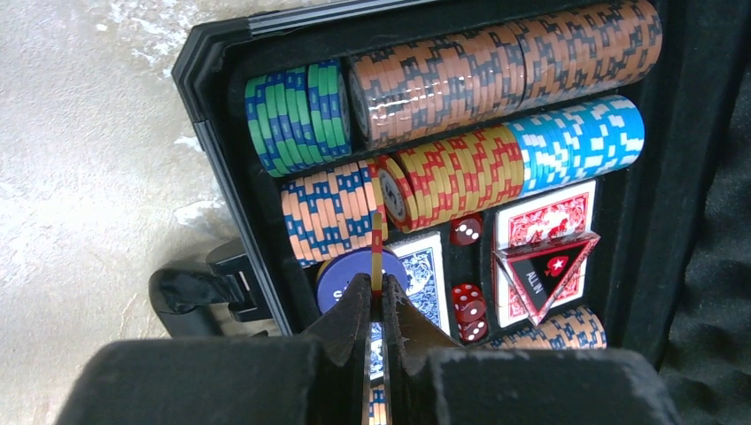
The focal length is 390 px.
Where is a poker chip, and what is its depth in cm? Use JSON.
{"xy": [446, 81], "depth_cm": 14.8}
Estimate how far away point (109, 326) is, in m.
0.20
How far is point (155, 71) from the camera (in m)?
0.16
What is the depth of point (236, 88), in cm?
13.5
